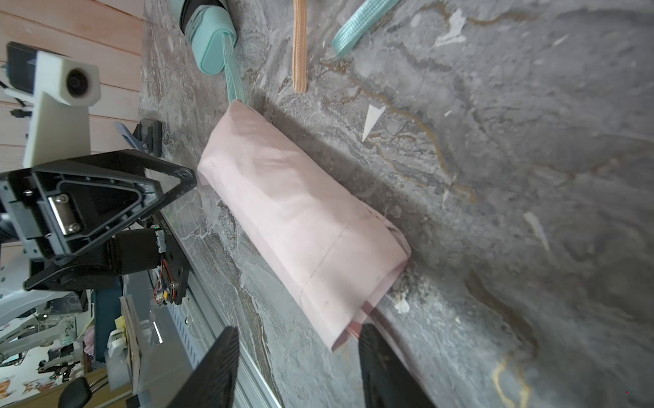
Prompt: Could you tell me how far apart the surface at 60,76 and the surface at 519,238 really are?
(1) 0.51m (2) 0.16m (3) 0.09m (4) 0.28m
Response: 4

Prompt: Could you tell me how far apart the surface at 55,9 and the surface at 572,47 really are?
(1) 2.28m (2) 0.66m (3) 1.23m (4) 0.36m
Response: 2

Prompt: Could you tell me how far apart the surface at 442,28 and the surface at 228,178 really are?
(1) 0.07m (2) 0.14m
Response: 2

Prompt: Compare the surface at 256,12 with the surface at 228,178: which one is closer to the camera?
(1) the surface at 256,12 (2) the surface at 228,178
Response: 2

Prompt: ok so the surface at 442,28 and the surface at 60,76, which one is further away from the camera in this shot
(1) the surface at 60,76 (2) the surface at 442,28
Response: 1

